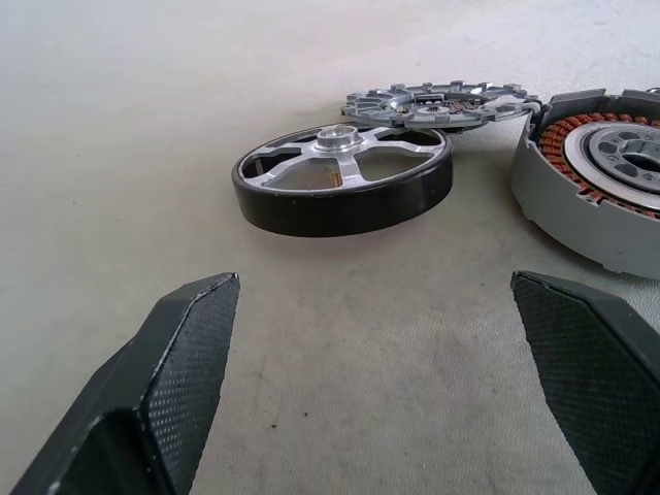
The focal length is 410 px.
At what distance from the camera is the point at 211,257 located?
0.155 meters

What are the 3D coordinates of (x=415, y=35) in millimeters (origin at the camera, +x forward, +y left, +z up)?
(314, -65, 166)

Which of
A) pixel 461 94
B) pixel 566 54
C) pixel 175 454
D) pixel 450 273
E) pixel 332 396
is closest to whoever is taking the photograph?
pixel 175 454

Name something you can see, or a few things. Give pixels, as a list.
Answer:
- spoked rotor (340, 180)

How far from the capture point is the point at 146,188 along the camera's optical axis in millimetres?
184

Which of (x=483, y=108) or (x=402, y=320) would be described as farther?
(x=483, y=108)

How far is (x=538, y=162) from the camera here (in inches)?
5.74

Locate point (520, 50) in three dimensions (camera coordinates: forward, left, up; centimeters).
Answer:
(29.2, -13.7, 14.5)

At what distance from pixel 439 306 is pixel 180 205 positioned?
11.6 cm

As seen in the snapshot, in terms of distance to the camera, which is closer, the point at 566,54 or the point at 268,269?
the point at 268,269

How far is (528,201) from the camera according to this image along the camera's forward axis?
0.152 meters

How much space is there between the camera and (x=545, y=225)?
14.6 cm

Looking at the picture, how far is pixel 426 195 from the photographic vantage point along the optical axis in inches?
5.57

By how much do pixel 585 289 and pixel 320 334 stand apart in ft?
0.254

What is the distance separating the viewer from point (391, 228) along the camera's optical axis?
0.538 feet

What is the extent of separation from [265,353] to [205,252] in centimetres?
5.2

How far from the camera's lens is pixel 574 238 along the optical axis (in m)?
0.138

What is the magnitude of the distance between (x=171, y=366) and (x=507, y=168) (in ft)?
0.574
